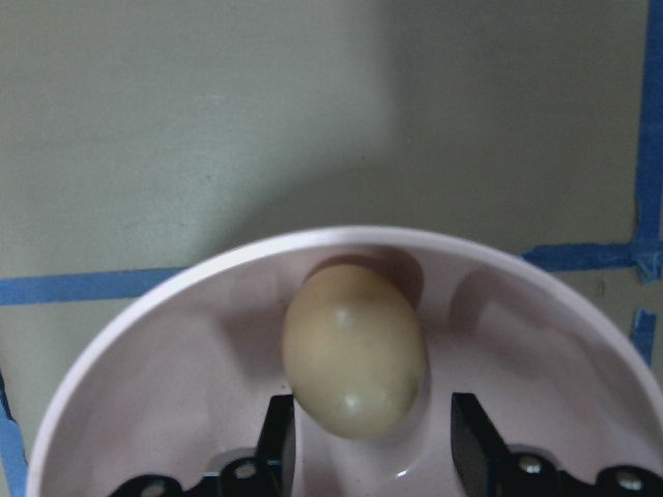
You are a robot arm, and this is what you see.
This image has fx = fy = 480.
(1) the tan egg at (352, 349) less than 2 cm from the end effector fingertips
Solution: no
